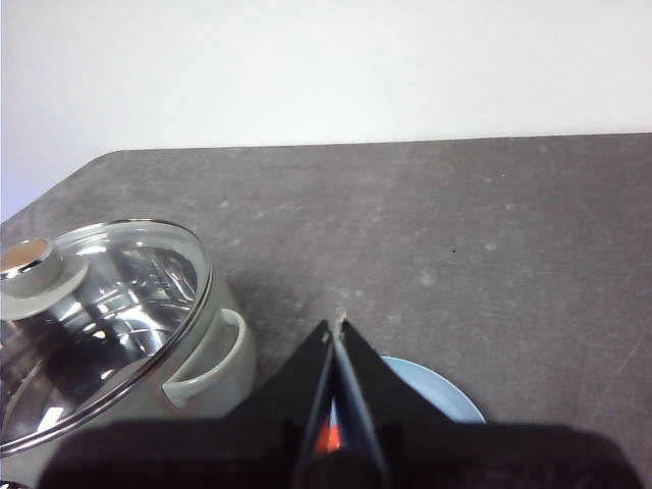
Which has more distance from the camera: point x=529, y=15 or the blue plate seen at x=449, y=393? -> Point x=529, y=15
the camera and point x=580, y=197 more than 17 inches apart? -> Yes
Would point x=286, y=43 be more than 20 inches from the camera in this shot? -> Yes
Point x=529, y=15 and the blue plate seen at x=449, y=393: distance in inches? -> 20.3 inches
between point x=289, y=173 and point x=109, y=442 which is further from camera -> Point x=289, y=173
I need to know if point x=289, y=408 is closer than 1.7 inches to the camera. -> No
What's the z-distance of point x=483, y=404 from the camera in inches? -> 14.7 inches
